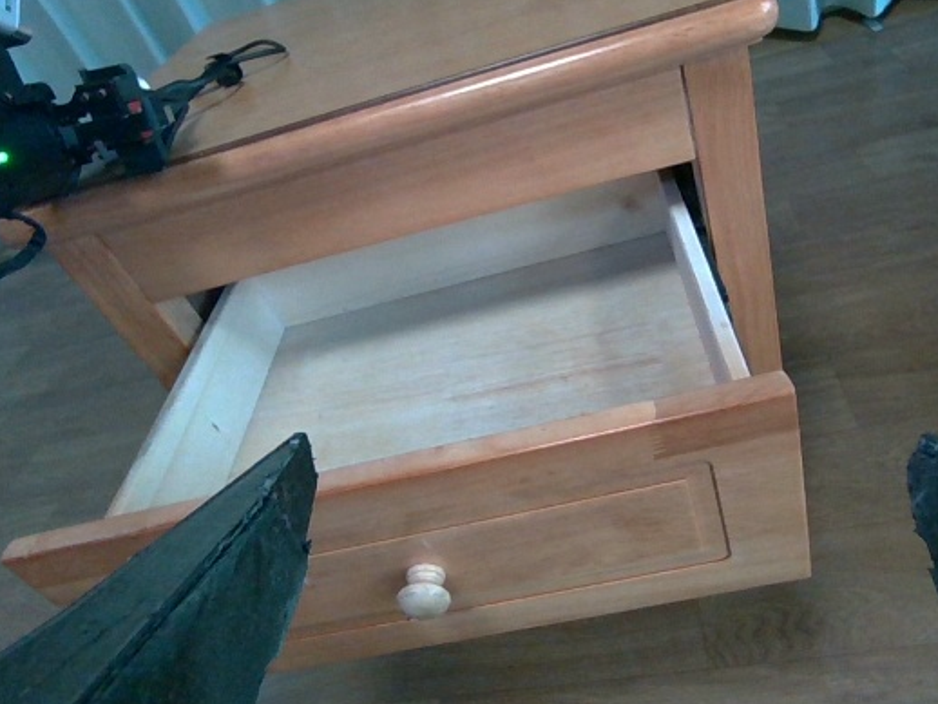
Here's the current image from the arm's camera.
Input: Measured only along the gripper's pointing direction, how far away from the fingertips is the drawer at (529, 406)? Answer in centimetres.
Output: Approx. 28.9 centimetres
Input: Which way, and how far, should the hand shift sideways to be centered on the round knob at (424, 598)? Answer in centimetres.
Output: Left 6.1 centimetres
Input: please estimate depth for the round knob at (424, 598)
Answer in centimetres.
Output: Approx. 33.1 centimetres
